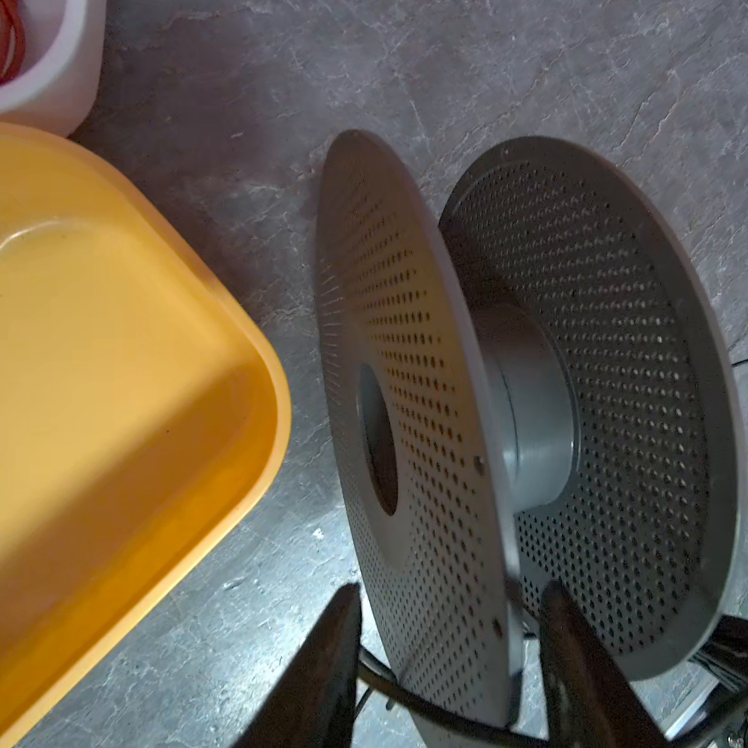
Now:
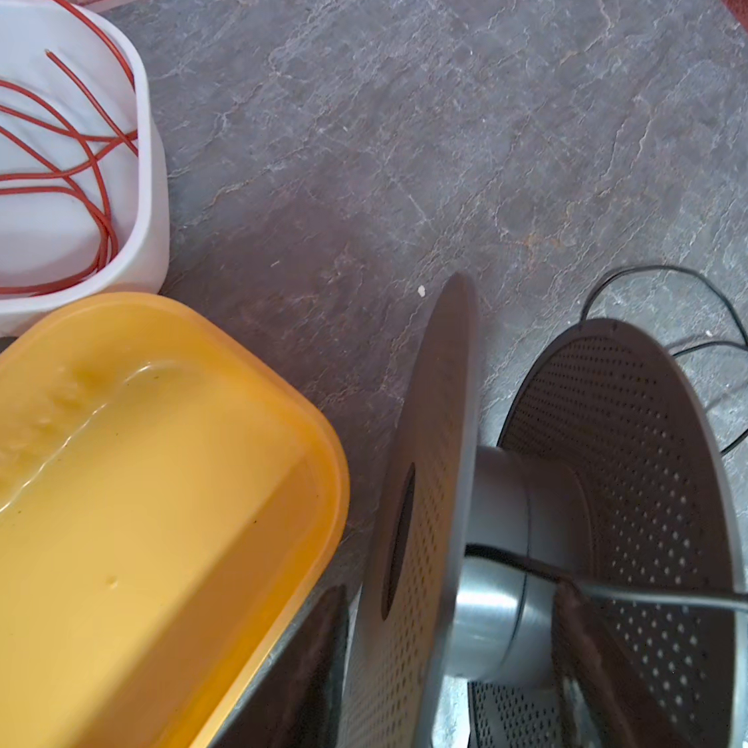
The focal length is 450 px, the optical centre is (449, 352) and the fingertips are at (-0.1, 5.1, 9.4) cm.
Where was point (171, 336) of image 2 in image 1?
[86, 196]
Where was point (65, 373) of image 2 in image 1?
out of view
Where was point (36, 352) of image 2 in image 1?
out of view
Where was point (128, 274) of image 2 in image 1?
[40, 101]
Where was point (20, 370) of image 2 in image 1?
out of view
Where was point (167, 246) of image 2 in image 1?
[98, 69]
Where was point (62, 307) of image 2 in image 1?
out of view
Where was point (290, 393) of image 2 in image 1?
[226, 299]
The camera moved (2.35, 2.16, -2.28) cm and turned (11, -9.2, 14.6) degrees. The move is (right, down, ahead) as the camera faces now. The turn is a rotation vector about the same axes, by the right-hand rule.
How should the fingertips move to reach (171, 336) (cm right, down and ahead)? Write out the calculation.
In image 1: (86, 196)
Lens distortion: small, but non-square pixels can throw off triangulation
Depth ≈ 23.6 cm
Right of the camera = (x − centre x) × depth / focal length = (171 − 449) × 23.6 / 450 = -14.6 cm
Down from the camera = (y − centre y) × depth / focal length = (336 − 352) × 23.6 / 450 = -0.8 cm
From the fingertips = (right, down, depth) − fingertips = (-14.6, -0.8, 23.6) − (-0.1, 5.1, 9.4) = (-14.5, -5.9, 14.2) cm
Between the fingers? no
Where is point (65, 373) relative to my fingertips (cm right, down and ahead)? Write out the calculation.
In image 1: out of view, so can't triangulate
Depth ≈ 22.5 cm
Right of the camera = (x − centre x) × depth / focal length = (65 − 449) × 22.5 / 450 = -19.2 cm
Down from the camera = (y − centre y) × depth / focal length = (373 − 352) × 22.5 / 450 = 1.1 cm
From the fingertips = (right, down, depth) − fingertips = (-19.2, 1.1, 22.5) − (-0.1, 5.1, 9.4) = (-19.1, -4.0, 13.1) cm
Between the fingers? no
